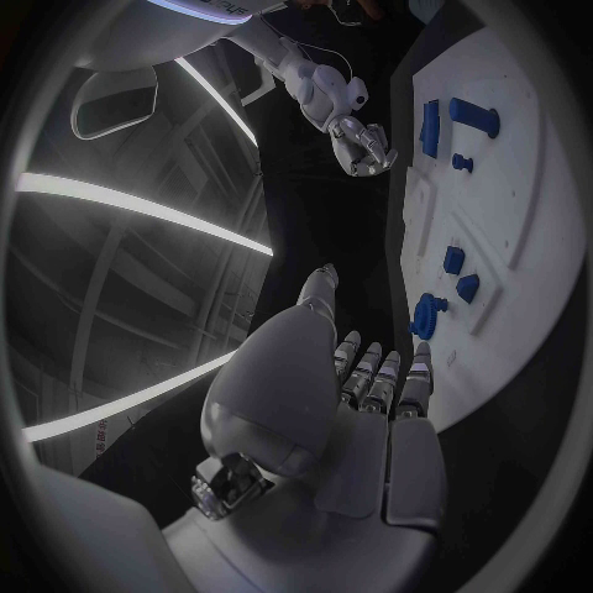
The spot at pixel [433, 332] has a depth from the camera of 0.178 m.
